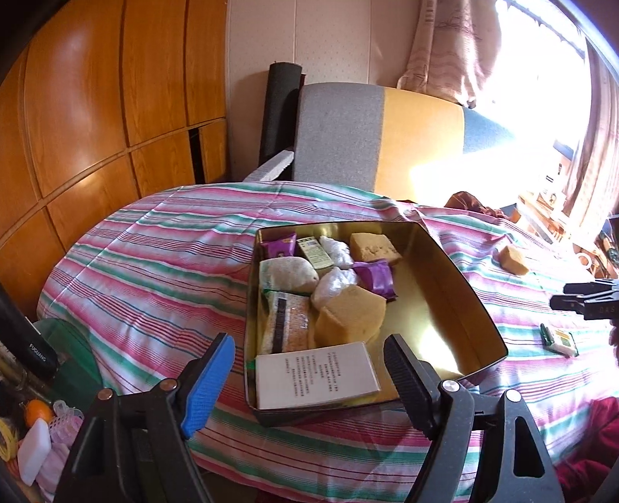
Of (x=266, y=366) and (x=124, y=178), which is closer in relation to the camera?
(x=266, y=366)

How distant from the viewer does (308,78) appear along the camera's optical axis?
1.039 metres

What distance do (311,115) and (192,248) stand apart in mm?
850

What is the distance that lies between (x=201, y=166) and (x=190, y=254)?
913 mm

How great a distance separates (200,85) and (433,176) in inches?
47.38

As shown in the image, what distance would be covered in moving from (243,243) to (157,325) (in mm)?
208

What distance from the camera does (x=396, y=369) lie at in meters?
0.090

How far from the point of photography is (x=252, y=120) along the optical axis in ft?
4.035

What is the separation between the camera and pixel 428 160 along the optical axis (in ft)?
2.982

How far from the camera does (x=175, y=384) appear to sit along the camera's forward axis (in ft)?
0.215

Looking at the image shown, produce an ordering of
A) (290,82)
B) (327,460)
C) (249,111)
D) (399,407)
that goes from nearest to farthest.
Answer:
(327,460)
(399,407)
(290,82)
(249,111)

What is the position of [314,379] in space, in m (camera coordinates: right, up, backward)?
(0.004, -0.100, -0.169)

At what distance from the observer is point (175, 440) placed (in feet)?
0.140

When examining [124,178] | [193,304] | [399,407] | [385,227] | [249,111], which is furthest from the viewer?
[249,111]

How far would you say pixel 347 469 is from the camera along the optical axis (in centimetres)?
14.3

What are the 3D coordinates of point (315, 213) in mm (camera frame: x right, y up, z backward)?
(13, 82, -511)

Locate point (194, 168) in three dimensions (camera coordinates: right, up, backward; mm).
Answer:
(-593, 443, -1092)

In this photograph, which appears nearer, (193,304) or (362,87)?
(193,304)

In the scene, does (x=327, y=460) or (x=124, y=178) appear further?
(x=124, y=178)

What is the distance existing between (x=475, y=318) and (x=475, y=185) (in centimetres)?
94.9

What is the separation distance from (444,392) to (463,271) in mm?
379

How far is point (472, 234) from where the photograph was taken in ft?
1.545

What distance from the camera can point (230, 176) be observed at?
4.648 ft
